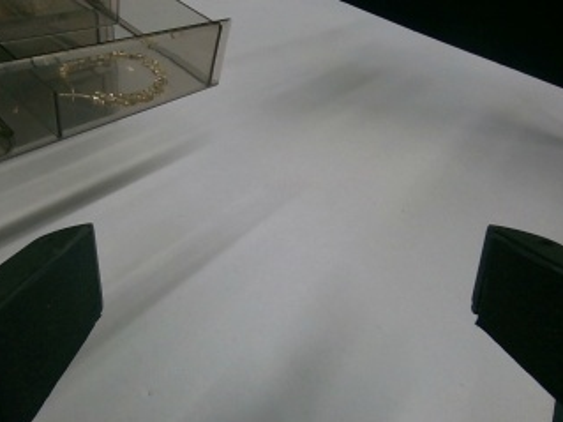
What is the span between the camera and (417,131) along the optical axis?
1.115ft

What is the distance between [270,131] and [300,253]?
4.53 inches

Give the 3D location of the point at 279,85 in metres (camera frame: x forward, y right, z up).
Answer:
(0.341, -0.002, 0.111)

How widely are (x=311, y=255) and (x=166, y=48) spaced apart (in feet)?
0.404

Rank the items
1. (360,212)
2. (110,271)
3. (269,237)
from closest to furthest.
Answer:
(110,271), (269,237), (360,212)

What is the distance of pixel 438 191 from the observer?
28.1 cm

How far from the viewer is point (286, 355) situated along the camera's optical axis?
16.3 cm

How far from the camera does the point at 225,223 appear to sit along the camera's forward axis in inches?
8.19

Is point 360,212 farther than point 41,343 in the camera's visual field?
Yes

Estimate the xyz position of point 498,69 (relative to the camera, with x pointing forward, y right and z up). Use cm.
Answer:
(51.7, 28.1, 18.3)

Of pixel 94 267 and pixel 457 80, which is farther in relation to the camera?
pixel 457 80

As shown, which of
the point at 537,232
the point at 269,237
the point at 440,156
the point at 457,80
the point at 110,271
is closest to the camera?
the point at 110,271

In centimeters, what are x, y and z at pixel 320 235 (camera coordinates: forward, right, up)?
(22.0, 2.2, -1.4)

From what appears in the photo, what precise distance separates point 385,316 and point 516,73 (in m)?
0.479

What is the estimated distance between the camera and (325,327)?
17.8cm

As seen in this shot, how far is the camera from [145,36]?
0.429 ft

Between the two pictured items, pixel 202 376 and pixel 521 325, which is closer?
pixel 521 325

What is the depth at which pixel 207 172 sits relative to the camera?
23.5 centimetres

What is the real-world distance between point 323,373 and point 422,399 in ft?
0.142

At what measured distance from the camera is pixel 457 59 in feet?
1.663

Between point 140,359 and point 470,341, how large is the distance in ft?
0.506

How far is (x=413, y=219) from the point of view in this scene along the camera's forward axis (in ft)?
0.824

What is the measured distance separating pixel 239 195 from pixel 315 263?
61mm
